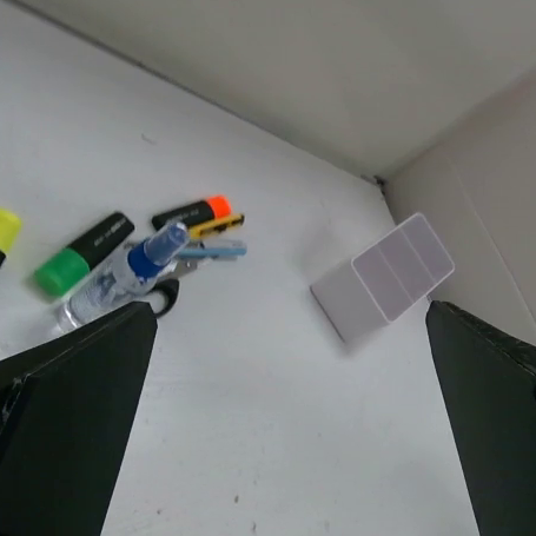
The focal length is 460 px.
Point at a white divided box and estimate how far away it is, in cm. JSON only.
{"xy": [372, 288], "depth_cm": 60.9}
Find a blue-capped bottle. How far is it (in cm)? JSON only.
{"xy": [127, 276], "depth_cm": 29.0}
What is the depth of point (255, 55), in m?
0.625
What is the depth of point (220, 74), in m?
0.637
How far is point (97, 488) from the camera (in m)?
0.110
